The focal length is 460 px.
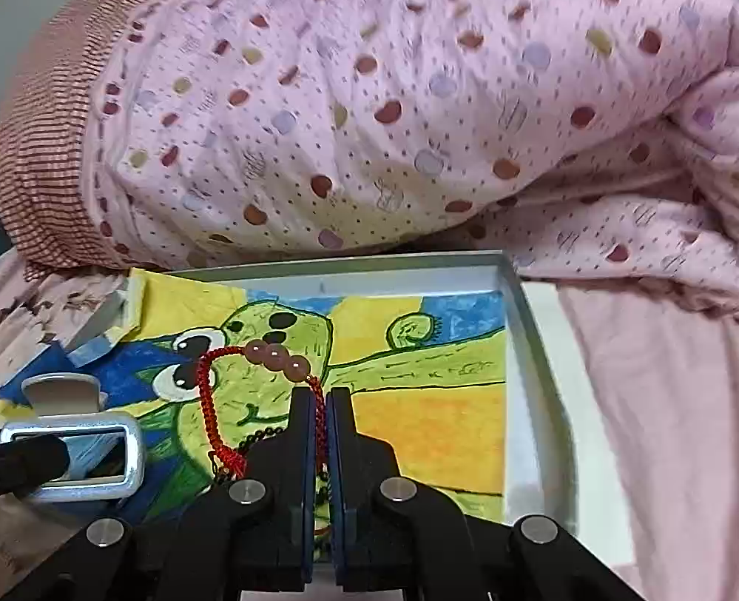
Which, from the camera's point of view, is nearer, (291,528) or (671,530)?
(291,528)

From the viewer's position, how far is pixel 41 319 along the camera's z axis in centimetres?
40.8

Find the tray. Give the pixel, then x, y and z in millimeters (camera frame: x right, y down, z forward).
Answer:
(529, 362), at (101, 39, 274)

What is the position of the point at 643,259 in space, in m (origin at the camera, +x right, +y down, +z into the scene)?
(0.224, -0.031, 0.321)

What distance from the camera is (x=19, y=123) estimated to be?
1.309ft

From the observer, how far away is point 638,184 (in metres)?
0.34

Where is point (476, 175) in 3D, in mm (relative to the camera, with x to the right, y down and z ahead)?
(76, -86, 304)

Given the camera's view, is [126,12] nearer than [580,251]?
No

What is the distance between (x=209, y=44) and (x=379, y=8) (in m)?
0.17

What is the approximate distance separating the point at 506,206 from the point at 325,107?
18.2 centimetres

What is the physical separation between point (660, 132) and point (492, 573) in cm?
37.2

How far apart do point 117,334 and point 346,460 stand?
34.1 cm

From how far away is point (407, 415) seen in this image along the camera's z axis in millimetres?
273

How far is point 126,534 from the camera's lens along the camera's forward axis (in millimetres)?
62

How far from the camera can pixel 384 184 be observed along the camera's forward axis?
31.7cm

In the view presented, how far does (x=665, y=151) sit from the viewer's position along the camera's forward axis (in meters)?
0.32

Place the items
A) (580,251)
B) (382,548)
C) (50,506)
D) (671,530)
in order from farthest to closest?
(580,251), (50,506), (671,530), (382,548)

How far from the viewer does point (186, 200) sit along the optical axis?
0.35m
